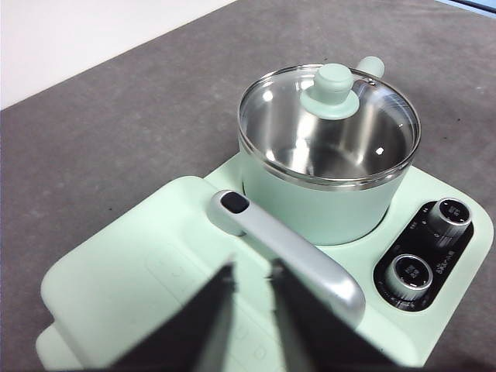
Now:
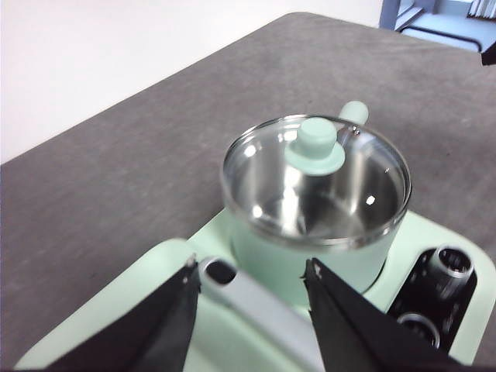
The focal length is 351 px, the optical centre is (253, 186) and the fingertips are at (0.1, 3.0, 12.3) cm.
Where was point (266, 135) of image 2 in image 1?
[283, 82]
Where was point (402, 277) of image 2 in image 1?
[402, 225]
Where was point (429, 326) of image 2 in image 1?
[424, 266]
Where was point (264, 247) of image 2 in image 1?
[276, 185]
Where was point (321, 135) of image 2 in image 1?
[338, 80]
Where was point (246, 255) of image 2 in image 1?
[258, 194]
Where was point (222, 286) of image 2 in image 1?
[235, 215]
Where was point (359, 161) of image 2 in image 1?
[372, 113]
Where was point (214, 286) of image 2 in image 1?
[227, 214]
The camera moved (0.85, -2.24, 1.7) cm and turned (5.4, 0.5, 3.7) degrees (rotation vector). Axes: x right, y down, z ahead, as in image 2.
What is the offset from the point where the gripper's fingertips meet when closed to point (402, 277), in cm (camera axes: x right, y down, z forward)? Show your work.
In image 1: (402, 225)
Lens distortion: small
With the camera's turn undone = (402, 225) rotated by (-5.4, -0.5, -3.7) degrees = (404, 249)
Disparity in y = 249 - 277 = -28 px
Pixels from centre = 249 - 186 = 63 px
Depth = (focal length * move down - pixels from centre * move ahead) / disparity = (351 * (-2.24) - 63 * 1.7) / (-28) = (-786.24 - 107.1) / (-28) = -893.34 / (-28) = 31.9 cm
Right of the camera: about 13.4 cm
Down from the camera: about 8.2 cm
Offset = (right, down, depth) - fingertips = (13.4, 8.2, 31.9) - (0.1, 3.0, 12.3) = (13.3, 5.2, 19.6) cm
Between the fingers? no
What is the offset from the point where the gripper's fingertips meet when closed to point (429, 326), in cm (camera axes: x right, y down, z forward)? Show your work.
In image 1: (424, 266)
Lens distortion: small
With the camera's turn undone = (424, 266) rotated by (-5.4, -0.5, -3.7) degrees = (430, 290)
Disparity in y = 290 - 326 = -36 px
Pixels from centre = 290 - 186 = 104 px
Depth = (focal length * move down - pixels from centre * move ahead) / disparity = (351 * (-2.24) - 104 * 1.7) / (-36) = (-786.24 - 176.8) / (-36) = -963.04 / (-36) = 26.8 cm
Right of the camera: about 13.3 cm
Down from the camera: about 10.6 cm
Offset = (right, down, depth) - fingertips = (13.3, 10.6, 26.8) - (0.1, 3.0, 12.3) = (13.2, 7.6, 14.5) cm
Between the fingers? no
